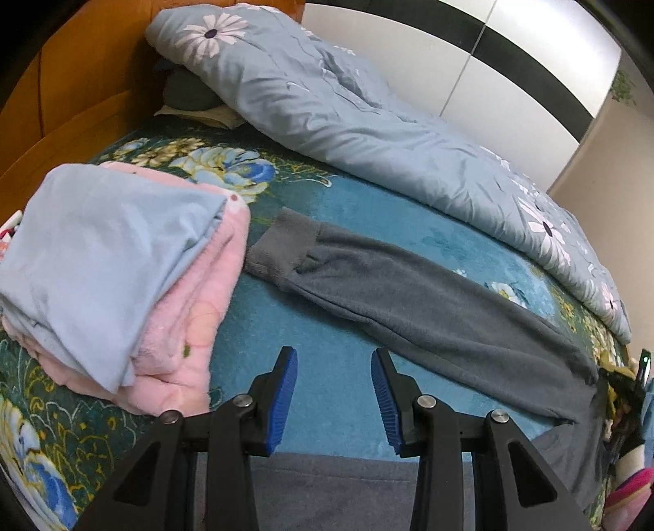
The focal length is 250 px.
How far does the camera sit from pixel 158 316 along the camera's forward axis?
131 millimetres

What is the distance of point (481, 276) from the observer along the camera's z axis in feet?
1.231

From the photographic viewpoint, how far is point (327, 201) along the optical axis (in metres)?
0.372

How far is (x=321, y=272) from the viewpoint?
0.897 ft

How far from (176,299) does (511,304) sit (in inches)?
16.87

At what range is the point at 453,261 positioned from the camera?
376 millimetres

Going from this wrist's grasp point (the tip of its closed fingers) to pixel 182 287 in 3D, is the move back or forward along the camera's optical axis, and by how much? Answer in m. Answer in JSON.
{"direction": "forward", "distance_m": 0.024}

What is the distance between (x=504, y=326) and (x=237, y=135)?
0.608m

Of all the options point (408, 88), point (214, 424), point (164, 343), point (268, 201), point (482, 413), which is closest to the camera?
point (214, 424)

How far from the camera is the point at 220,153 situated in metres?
0.384

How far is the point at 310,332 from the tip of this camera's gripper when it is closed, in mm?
114

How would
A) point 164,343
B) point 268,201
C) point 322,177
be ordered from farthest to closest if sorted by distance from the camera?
point 322,177 > point 268,201 > point 164,343

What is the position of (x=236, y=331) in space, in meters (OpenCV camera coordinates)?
(-0.088, 0.042, 0.221)

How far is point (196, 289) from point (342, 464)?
18.5 centimetres

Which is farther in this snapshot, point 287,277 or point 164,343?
point 287,277

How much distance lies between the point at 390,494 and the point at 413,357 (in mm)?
144

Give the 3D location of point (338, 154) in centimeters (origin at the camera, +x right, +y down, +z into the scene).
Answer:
(1.4, -23.8, 40.7)

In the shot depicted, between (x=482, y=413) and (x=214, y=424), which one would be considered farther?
(x=482, y=413)

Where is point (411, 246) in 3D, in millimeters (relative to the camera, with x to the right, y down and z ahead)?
(123, -62, 366)

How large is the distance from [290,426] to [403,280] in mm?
209

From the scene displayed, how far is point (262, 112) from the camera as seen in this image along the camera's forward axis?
0.366 m

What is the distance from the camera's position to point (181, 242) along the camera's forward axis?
14.5 centimetres

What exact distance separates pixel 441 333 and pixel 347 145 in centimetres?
35.2

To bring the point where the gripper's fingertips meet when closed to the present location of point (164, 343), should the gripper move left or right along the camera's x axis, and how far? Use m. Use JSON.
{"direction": "left", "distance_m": 0.108}

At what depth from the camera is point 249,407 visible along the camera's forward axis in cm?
7.1

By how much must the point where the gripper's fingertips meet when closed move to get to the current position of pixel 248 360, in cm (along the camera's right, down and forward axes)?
(-7.3, 3.1, 7.8)

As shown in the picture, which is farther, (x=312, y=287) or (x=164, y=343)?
(x=312, y=287)
